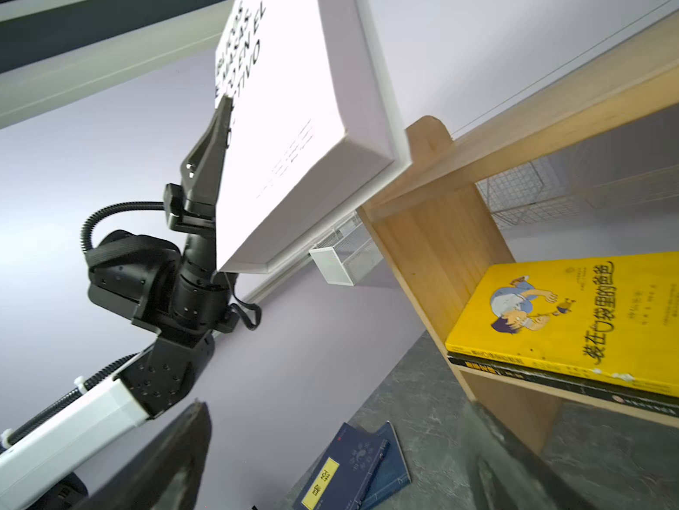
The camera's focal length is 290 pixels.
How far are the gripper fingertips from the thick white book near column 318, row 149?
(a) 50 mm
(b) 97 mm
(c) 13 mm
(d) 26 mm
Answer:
b
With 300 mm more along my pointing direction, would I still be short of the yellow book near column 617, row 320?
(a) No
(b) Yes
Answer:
a
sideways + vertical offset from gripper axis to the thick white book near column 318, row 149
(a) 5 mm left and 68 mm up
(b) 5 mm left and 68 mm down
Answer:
a
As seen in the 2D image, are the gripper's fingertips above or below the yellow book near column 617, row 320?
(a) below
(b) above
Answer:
a
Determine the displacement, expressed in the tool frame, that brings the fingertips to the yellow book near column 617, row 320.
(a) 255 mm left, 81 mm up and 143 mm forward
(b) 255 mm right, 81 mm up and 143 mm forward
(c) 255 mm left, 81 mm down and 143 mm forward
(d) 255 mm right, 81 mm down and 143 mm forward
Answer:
d
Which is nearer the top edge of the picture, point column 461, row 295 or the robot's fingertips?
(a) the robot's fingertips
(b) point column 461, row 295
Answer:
b
